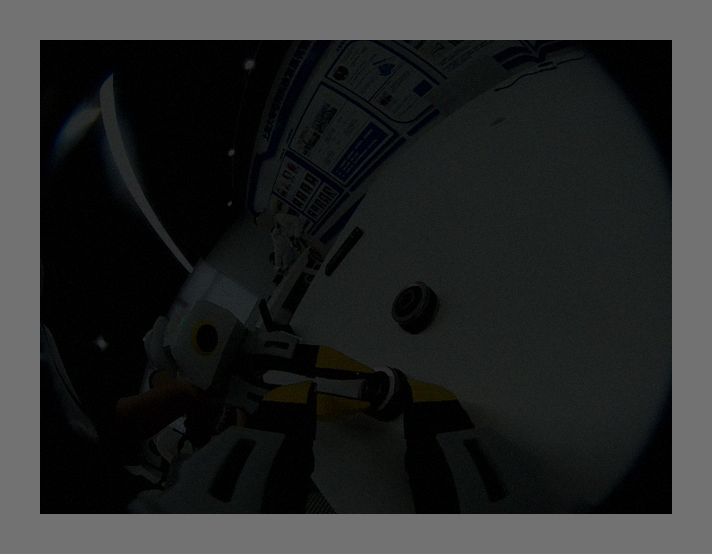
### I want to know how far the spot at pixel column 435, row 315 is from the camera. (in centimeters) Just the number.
16.8

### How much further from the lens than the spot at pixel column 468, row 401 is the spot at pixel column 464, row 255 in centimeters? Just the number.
8.0

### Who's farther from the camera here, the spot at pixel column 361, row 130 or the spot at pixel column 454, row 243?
spot at pixel column 361, row 130

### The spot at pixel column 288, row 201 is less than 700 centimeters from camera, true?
yes

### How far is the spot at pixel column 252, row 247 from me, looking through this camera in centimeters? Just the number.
399.0

